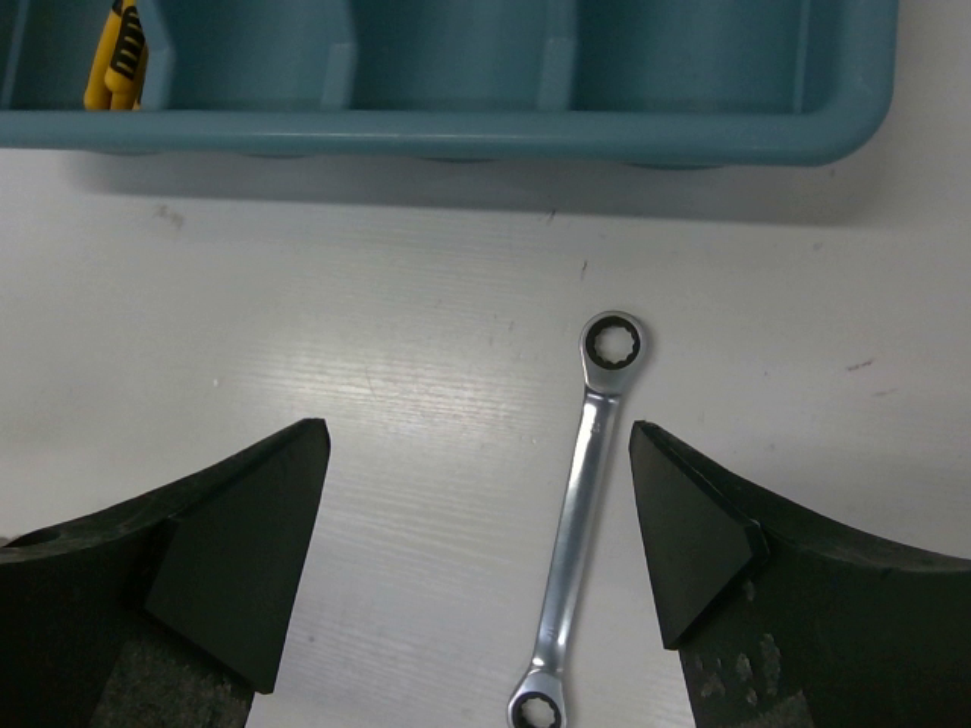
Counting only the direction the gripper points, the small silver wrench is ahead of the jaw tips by 114 millimetres.
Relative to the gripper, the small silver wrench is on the right.
